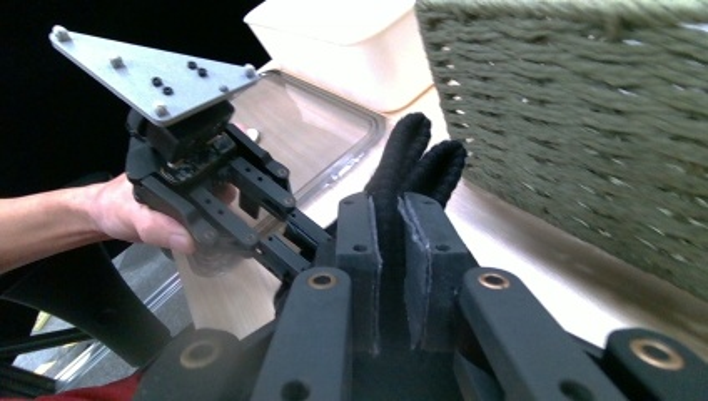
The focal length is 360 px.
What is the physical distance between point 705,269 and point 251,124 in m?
0.406

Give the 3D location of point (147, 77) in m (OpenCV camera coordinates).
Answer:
(-0.102, -0.061, 0.180)

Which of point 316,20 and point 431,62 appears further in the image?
point 316,20

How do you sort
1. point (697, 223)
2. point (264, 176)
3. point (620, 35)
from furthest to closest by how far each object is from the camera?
1. point (264, 176)
2. point (697, 223)
3. point (620, 35)

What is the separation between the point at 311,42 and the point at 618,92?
10.59 inches

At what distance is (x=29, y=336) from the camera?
1.164m

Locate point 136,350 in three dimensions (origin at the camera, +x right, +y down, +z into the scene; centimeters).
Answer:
(-28.4, 19.8, 47.1)

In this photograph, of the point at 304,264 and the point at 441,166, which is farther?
the point at 304,264

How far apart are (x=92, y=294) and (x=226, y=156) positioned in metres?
0.330

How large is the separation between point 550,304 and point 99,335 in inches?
20.17

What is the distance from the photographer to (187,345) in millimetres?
57

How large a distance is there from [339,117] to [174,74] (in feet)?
0.611

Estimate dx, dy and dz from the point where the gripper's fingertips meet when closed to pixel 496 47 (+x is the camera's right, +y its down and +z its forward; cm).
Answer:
(4.9, -6.7, 3.2)

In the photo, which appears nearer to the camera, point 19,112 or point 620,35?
point 620,35

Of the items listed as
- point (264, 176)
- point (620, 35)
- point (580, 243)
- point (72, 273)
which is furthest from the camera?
point (72, 273)

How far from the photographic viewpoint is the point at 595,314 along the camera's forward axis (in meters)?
0.157

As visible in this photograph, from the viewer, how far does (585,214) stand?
0.167m

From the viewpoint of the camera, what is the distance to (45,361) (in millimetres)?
1360

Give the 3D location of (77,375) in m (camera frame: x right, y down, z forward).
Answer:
(-0.971, 0.621, 1.268)

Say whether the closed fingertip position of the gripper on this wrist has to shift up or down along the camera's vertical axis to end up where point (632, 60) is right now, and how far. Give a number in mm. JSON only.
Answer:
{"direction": "up", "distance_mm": 48}

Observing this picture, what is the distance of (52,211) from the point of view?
26.4 centimetres

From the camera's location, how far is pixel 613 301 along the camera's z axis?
158 millimetres

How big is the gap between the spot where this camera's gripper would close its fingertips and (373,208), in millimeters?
18

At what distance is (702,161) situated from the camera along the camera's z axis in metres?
0.111

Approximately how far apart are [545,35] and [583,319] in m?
0.120

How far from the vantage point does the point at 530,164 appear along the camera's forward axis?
0.176 metres

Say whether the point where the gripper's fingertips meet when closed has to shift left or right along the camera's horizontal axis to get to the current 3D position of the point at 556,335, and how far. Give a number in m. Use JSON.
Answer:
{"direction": "right", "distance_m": 0.022}
